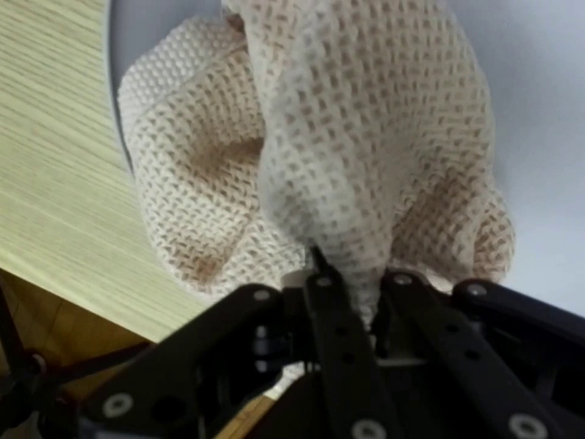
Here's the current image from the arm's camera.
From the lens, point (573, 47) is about 16.5 cm away.
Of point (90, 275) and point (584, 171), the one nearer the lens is point (584, 171).
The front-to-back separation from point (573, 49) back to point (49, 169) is 5.5 cm.
